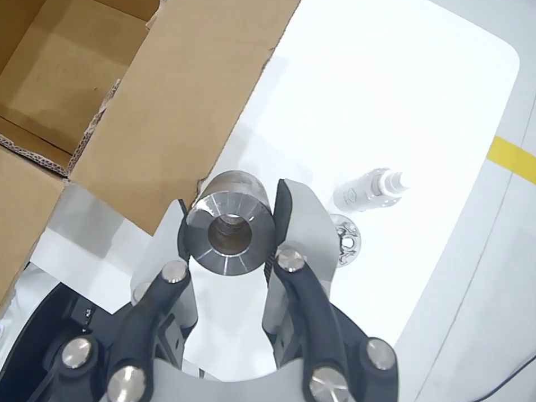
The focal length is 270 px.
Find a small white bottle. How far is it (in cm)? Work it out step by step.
Pixel: (366, 188)
Edges: (363, 175), (376, 208)
Size in pixels = √((376 - 363)² + (208 - 175)²) = 35 px
Physical size ≈ 3.6 cm
Depth = focal length · physical size / size in pixels = 270 · 3.6 / 35 = 27.8 cm
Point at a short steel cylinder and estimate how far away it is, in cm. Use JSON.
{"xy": [230, 231], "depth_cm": 12.0}
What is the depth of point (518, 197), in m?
0.904
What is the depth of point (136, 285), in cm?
9.2
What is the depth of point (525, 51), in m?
0.970
